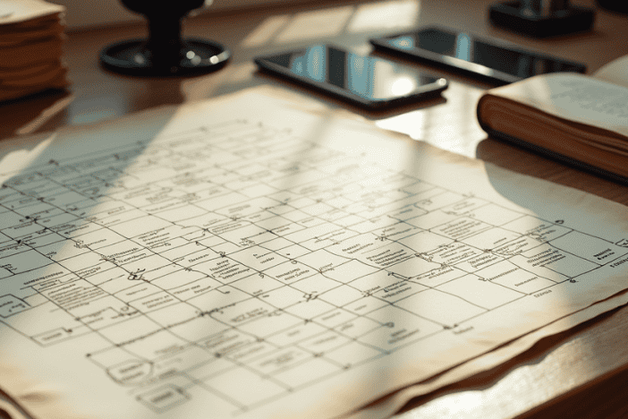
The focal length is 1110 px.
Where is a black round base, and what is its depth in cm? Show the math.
Position in the image: (148, 67)
Endpoints: (101, 59), (230, 57)
Apparent size = sqrt((230 - 101)**2 + (59 - 57)**2) = 129 px
Real size ~ 8.8 cm
Depth = focal length * real size / apparent size = 1110 * 8.8 / 129 = 75.7 cm
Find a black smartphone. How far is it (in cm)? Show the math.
Position in the image: (474, 54)
Endpoints: (371, 39), (584, 72)
Apparent size = sqrt((584 - 371)**2 + (72 - 39)**2) = 216 px
Real size ~ 14.9 cm
Depth = focal length * real size / apparent size = 1110 * 14.9 / 216 = 76.6 cm
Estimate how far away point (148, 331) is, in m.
0.471
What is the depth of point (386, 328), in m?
0.472
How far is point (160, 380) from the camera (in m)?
0.449
